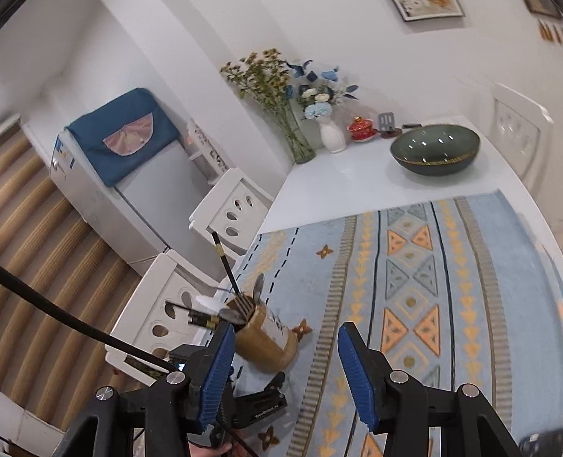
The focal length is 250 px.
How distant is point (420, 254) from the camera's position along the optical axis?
0.40m

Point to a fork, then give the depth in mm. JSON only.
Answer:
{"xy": [245, 302], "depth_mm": 349}

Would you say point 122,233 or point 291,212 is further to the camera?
point 122,233

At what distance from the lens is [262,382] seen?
0.36m

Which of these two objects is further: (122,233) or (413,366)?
(122,233)

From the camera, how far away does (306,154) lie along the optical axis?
1.05 meters

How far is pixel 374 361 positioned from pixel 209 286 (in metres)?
0.70

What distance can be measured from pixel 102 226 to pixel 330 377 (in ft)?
4.58

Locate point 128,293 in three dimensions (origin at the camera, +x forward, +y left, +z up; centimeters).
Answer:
(142.6, 103.8, -40.3)

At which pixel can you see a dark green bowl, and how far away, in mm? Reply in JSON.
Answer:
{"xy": [434, 150], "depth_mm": 597}

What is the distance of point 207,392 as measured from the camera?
0.216ft

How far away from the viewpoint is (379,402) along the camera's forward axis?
59 millimetres

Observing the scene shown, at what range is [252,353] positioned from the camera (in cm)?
33.9

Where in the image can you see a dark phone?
[542,449]

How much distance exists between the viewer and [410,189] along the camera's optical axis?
58.1cm

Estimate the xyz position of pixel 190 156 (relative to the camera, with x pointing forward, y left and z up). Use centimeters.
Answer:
(131.0, 50.9, 41.7)

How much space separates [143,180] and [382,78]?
1.13 m

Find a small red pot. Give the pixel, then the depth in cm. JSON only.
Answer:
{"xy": [360, 130], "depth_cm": 89.6}

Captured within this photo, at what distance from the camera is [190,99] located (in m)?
0.91

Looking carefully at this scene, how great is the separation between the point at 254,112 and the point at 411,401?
1035 millimetres

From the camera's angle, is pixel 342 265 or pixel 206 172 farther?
pixel 206 172
